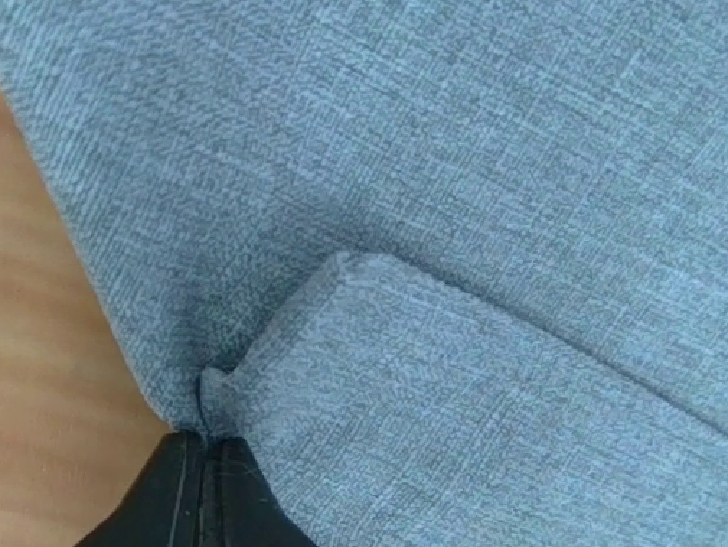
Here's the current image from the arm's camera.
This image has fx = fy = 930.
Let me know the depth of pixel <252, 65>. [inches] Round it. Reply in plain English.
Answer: The distance from the camera to pixel <252, 65> is 5 inches.
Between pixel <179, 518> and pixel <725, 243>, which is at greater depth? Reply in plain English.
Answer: In terms of distance to the camera, between pixel <179, 518> and pixel <725, 243> the larger belongs to pixel <725, 243>.
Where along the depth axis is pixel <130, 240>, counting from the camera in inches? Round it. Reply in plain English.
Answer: From the look of it, pixel <130, 240> is 5 inches from the camera.
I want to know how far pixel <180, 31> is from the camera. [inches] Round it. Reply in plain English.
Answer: From the look of it, pixel <180, 31> is 5 inches from the camera.
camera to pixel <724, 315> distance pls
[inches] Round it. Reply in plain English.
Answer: Looking through the camera, pixel <724, 315> is about 6 inches away.
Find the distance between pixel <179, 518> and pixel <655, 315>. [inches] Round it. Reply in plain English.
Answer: Measured in 3D, the distance from pixel <179, 518> to pixel <655, 315> is 4 inches.
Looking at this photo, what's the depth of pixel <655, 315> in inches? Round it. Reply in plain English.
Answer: Pixel <655, 315> sits 6 inches from the camera.
